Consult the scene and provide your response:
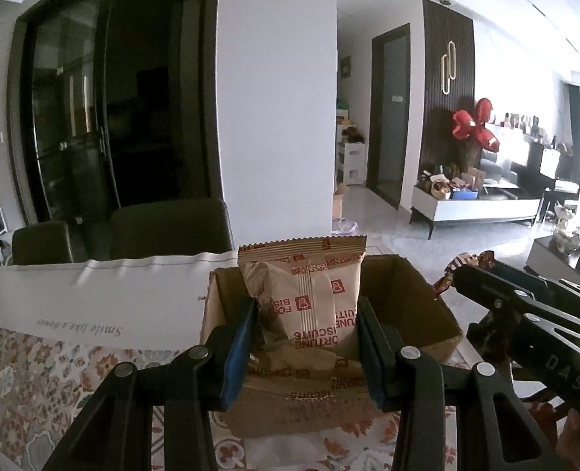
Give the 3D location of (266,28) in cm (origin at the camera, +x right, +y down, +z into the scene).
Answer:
(-12.7, -98.6, 95.9)

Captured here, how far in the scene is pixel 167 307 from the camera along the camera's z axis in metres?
0.442

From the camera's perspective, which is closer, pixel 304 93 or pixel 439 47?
pixel 304 93

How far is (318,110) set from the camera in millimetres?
1193

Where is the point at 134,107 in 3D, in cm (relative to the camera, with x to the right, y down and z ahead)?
(-88.4, -72.0, 116.1)

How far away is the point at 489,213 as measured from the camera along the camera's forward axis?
81.81 inches

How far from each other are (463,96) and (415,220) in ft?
4.535

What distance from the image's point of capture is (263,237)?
1.461 metres

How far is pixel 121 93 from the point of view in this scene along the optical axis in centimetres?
109.2

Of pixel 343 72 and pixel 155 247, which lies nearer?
pixel 155 247

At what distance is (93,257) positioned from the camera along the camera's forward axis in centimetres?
145.7

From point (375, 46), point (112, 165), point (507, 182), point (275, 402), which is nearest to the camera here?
point (275, 402)

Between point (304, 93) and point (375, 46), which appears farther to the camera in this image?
point (375, 46)

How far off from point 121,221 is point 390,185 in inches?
116.19

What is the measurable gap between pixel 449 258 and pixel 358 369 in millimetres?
2168

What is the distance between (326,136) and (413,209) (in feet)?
4.992

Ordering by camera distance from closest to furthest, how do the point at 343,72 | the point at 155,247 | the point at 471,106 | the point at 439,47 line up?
the point at 155,247 < the point at 439,47 < the point at 471,106 < the point at 343,72

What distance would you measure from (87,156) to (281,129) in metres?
1.178

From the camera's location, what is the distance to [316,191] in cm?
138.9

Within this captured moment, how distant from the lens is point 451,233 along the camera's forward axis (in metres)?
2.219

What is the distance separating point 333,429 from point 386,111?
3324 mm

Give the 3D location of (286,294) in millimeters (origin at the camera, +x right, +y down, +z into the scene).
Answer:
(-2, 24, 106)

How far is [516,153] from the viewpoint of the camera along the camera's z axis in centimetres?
215.2
